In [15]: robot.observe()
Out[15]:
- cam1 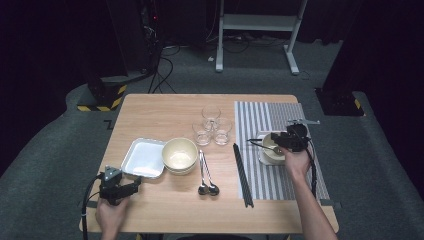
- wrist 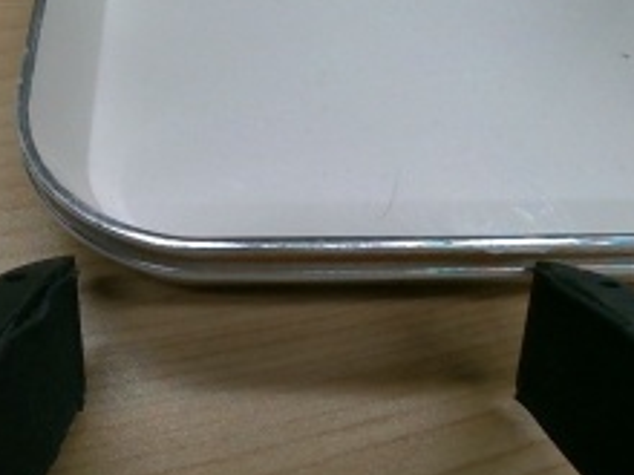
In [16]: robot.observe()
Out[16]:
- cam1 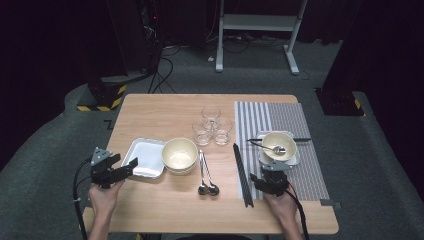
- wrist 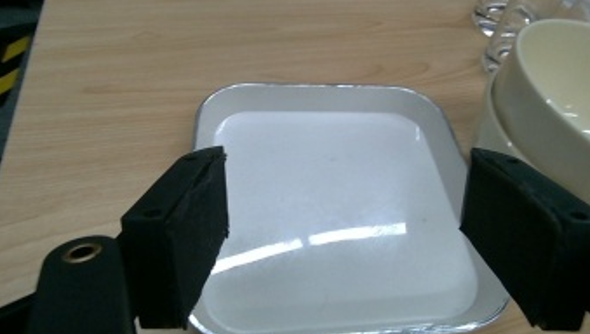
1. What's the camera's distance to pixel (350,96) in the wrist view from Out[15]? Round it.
14 cm
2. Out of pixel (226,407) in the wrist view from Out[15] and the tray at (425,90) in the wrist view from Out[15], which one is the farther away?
the tray at (425,90) in the wrist view from Out[15]
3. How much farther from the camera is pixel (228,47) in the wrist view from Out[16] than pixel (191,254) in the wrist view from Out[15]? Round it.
20 cm
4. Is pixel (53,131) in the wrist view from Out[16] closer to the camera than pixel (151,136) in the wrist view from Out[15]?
no
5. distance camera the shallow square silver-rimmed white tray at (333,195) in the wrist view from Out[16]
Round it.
21 cm
